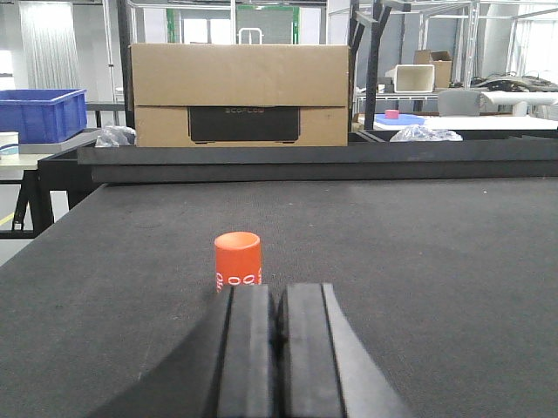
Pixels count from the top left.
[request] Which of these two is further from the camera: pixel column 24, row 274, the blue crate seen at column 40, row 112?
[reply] blue crate seen at column 40, row 112
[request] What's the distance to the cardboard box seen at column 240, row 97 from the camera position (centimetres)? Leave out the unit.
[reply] 88.5
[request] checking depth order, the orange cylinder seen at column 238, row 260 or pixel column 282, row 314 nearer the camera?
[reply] pixel column 282, row 314
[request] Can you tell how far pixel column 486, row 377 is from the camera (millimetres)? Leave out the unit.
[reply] 335
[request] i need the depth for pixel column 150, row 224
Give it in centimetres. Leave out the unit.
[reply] 68.0
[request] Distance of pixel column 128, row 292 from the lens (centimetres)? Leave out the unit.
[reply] 47.4
